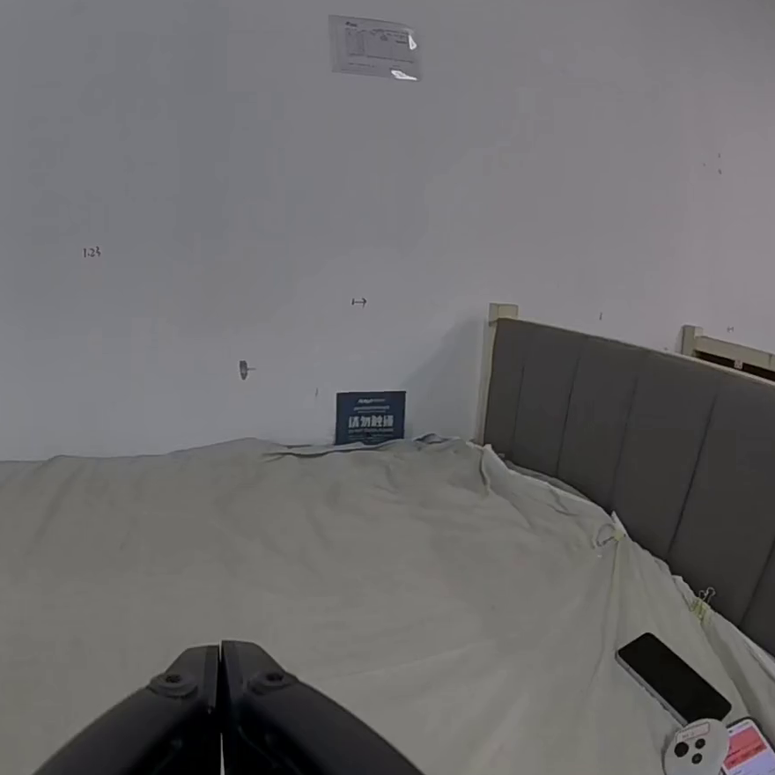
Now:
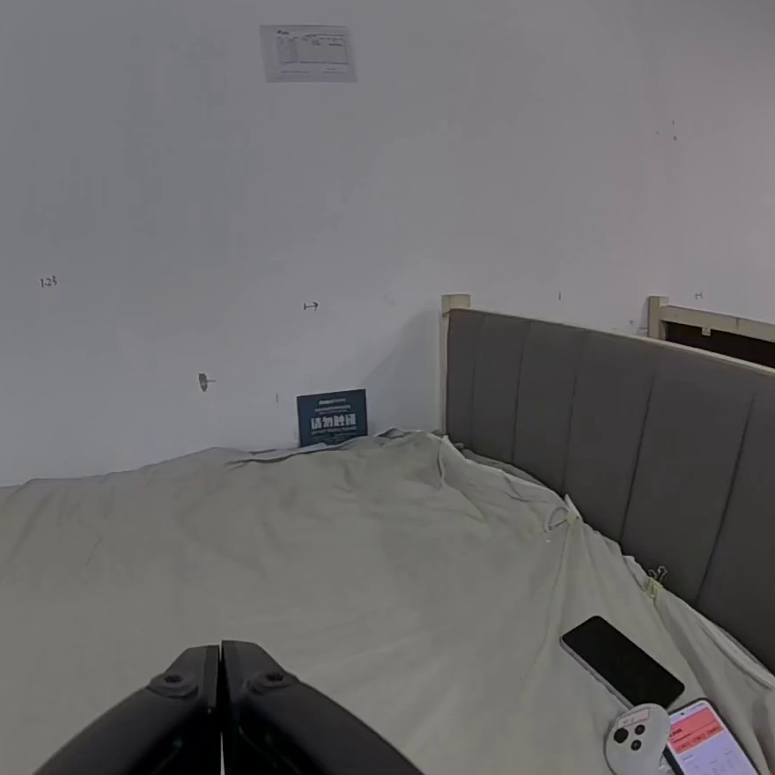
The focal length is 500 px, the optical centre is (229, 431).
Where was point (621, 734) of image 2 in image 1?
[681, 748]
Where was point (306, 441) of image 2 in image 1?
[343, 439]
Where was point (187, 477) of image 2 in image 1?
[221, 466]
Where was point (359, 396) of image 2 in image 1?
[399, 398]
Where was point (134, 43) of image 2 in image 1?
[200, 19]
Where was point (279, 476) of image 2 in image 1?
[319, 471]
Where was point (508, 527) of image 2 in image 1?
[557, 539]
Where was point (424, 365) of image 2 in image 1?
[464, 373]
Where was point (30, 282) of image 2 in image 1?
[72, 251]
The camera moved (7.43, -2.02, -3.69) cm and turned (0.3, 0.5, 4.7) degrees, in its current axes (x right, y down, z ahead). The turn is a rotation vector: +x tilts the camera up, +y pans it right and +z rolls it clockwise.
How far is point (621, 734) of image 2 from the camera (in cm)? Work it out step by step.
Match in image 1: (681, 748)
Lens distortion: too large to triangulate
Depth by eye ≈ 30.3 cm
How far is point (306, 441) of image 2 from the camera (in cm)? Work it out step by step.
Match in image 1: (343, 439)
Lens distortion: small
Corrected for the turn = (343, 439) rotated by (-0.3, -0.5, -4.7) degrees = (339, 432)
Shift in x = 339 − 306 = 33 px
Pixels from centre = 339 − 229 = 110 px
Depth = (focal length × move right − pixels from centre × move ahead) / shift = (500 × 7.43 − 110 × (-3.69)) / 33 = (3715 − (-405.9)) / 33 = 4120.9 / 33 = 124.9 cm
